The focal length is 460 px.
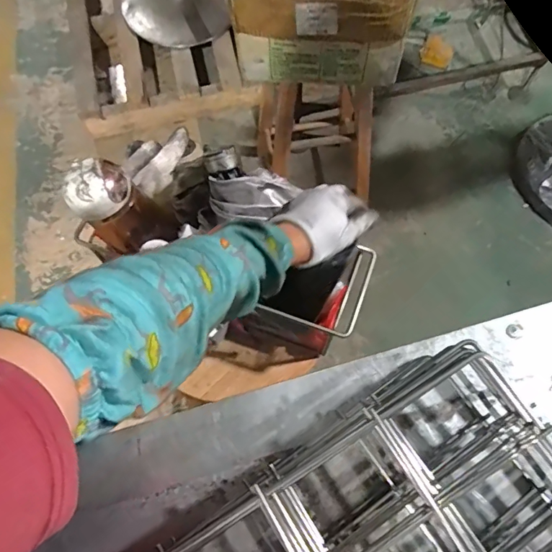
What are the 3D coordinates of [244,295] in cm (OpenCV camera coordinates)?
(-2.8, 1.8, 40.9)

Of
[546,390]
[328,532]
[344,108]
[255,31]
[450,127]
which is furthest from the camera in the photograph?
[450,127]

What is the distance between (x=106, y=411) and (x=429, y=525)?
0.722 ft

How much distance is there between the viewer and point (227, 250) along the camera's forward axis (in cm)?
37.9

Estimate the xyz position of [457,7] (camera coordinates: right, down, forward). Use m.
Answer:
(0.642, -0.945, 1.637)

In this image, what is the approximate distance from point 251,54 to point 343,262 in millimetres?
425

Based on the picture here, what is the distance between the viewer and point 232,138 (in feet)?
5.21

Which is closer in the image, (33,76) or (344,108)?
(344,108)

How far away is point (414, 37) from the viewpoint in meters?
1.61

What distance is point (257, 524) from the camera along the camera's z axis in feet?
0.94

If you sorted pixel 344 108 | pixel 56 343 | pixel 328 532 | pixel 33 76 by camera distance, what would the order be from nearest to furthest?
pixel 56 343 < pixel 328 532 < pixel 344 108 < pixel 33 76

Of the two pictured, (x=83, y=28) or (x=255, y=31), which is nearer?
(x=255, y=31)

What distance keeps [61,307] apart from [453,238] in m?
1.22

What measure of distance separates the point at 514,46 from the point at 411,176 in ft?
2.31

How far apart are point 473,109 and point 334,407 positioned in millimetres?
1478

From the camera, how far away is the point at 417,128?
4.886 ft

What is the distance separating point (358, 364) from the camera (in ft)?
1.07

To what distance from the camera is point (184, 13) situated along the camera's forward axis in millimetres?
1509

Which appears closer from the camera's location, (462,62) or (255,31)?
(255,31)

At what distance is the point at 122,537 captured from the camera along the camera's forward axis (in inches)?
11.36

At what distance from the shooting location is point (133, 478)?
0.30 m

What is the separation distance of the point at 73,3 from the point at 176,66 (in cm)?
42.1

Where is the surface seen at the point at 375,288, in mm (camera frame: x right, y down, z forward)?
(282, 38, 1283)
